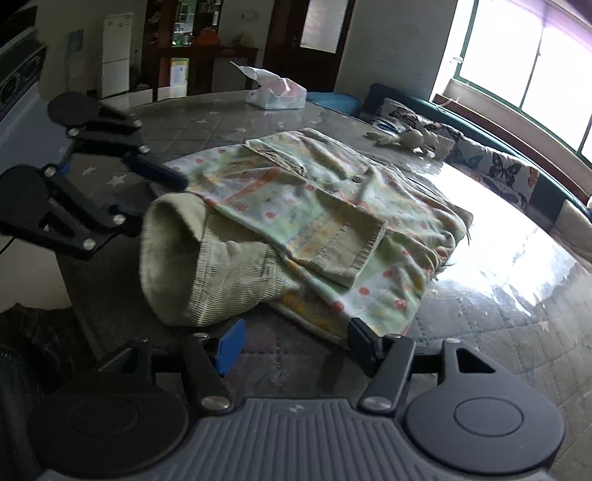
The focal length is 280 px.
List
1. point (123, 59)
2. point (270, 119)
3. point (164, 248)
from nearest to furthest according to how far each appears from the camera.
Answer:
point (164, 248), point (270, 119), point (123, 59)

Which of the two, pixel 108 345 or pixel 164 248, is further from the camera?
pixel 164 248

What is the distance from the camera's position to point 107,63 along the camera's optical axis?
8.611ft

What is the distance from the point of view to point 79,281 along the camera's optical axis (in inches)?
6.63

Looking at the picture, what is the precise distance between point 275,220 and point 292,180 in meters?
0.08

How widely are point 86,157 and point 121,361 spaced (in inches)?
15.51

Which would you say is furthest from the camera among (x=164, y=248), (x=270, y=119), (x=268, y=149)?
(x=270, y=119)

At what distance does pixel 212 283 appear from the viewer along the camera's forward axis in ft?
0.54

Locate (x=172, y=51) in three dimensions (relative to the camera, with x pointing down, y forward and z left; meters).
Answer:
(-1.932, 1.868, 1.165)

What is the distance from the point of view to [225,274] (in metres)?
0.17

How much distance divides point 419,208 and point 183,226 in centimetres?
30.0

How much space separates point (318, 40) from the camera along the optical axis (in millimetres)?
2096

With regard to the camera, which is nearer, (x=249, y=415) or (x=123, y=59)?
(x=249, y=415)

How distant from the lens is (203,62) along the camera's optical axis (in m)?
2.46

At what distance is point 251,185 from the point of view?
0.895 feet

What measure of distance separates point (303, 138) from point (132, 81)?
16.070 ft

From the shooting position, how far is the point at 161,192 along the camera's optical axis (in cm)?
24.7

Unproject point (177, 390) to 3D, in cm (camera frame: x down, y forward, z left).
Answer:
(7.0, 12.0, 6.2)

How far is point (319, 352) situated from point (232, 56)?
2.79m

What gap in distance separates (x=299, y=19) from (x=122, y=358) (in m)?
3.04

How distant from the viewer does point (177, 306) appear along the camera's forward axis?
0.16 meters

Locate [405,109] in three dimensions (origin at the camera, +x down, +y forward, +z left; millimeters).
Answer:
(-971, 1537, -729)

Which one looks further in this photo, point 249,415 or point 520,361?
point 520,361
